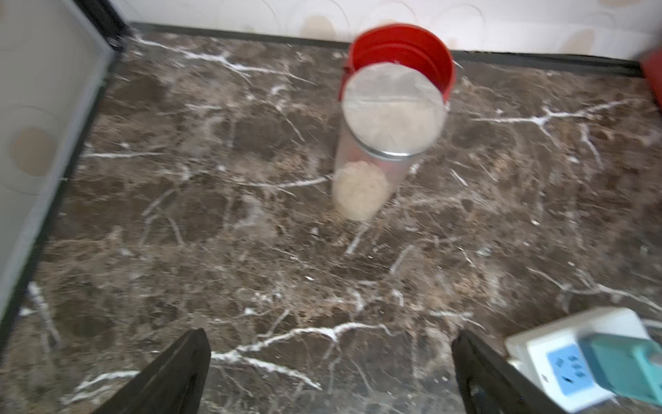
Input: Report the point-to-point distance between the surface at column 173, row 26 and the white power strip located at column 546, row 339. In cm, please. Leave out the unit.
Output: 62.3
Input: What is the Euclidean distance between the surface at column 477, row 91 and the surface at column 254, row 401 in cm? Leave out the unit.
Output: 46.5
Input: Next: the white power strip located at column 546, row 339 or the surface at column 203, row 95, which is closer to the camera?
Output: white power strip located at column 546, row 339
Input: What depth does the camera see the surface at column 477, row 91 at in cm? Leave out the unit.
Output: 37.5
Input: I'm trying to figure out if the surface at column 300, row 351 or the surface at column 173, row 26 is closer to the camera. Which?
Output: surface at column 300, row 351
